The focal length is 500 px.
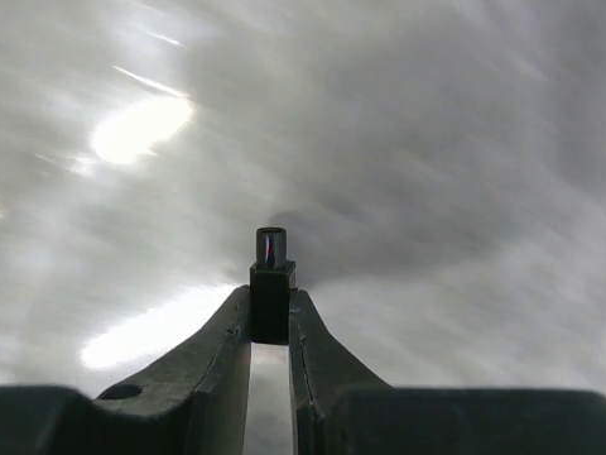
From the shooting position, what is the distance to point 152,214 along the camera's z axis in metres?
0.150

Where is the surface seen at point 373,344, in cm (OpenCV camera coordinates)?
(2.3, 3.9, 16.5)

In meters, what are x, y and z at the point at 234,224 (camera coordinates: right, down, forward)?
(-0.021, -0.001, 0.151)

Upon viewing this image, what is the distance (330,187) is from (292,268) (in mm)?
26

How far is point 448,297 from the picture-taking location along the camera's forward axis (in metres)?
0.159

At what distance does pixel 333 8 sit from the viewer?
0.130m

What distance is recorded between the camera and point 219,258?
15.5cm

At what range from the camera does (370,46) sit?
0.437 feet

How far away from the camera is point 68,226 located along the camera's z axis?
15.1cm

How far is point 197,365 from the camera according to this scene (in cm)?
8.7

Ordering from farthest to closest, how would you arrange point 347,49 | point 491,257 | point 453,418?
point 491,257 > point 347,49 > point 453,418

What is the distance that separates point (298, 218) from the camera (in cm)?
15.0

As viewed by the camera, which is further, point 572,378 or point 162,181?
point 572,378

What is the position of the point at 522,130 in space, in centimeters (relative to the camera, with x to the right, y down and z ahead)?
(6.1, -2.7, 14.1)

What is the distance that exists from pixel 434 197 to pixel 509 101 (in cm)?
3.3

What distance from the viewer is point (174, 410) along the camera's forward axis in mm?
59

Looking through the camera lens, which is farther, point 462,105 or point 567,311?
point 567,311

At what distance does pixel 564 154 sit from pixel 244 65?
9.4 cm

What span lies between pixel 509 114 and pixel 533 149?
0.042ft

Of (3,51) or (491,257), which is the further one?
(491,257)

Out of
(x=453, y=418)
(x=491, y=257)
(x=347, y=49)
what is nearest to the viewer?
(x=453, y=418)

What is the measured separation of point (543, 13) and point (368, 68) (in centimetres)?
4.6
